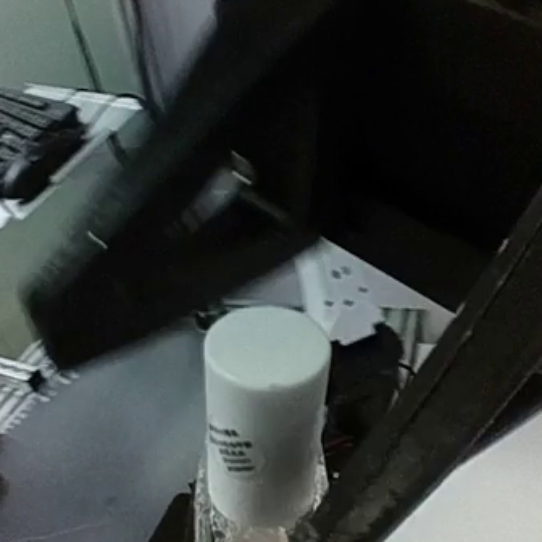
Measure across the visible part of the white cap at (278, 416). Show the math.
Actual span ≈ 1.4 cm
Endpoints: (208, 416), (323, 416)
Span in the image = 323 - 208 = 115 px
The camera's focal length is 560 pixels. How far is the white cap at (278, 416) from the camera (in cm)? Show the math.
Distance from the camera = focal length * actual span / span in the image = 560 * 1.4 / 115 = 6.8 cm
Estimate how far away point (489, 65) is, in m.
0.087
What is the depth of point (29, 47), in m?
1.136
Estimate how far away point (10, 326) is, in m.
1.667
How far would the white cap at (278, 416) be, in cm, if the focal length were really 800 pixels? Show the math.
Distance from the camera = focal length * actual span / span in the image = 800 * 1.4 / 115 = 9.7 cm
